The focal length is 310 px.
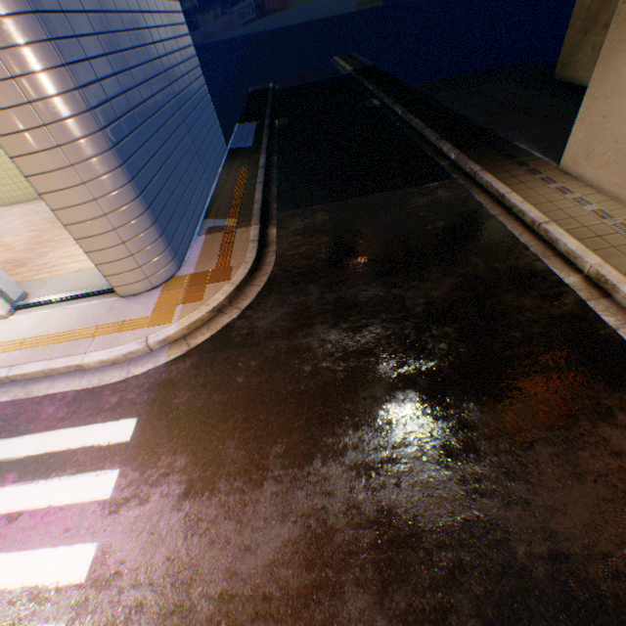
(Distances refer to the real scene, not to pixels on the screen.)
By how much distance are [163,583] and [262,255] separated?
5727mm

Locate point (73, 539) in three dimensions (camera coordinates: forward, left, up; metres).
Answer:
(3.60, 2.75, -2.61)

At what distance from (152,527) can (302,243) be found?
579 centimetres

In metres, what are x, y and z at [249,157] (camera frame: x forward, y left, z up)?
(11.86, 2.39, 5.87)

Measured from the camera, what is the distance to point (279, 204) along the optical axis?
902 centimetres

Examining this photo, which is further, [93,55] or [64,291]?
[64,291]

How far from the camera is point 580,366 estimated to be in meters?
4.09

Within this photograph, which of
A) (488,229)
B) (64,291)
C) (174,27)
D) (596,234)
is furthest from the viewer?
(174,27)

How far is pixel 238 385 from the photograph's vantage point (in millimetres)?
4754

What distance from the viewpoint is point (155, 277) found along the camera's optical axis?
21.2ft

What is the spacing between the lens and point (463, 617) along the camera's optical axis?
8.75 ft

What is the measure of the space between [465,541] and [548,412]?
1.84 metres

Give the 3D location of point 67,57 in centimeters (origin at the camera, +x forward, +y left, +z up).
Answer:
(450, 354, 368)

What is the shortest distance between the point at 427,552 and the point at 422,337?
2.70 metres

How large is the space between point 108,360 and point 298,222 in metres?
5.21

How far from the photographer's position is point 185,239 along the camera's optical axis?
7438mm

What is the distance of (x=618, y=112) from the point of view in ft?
19.1

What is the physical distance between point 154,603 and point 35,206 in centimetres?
1440

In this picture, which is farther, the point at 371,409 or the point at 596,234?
the point at 596,234

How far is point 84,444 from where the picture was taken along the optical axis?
4.46 m

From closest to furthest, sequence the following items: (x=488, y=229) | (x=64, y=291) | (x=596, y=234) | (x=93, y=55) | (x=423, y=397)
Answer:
(x=423, y=397) < (x=93, y=55) < (x=596, y=234) < (x=488, y=229) < (x=64, y=291)

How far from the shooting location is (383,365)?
15.0 feet

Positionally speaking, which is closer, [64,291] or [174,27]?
[64,291]
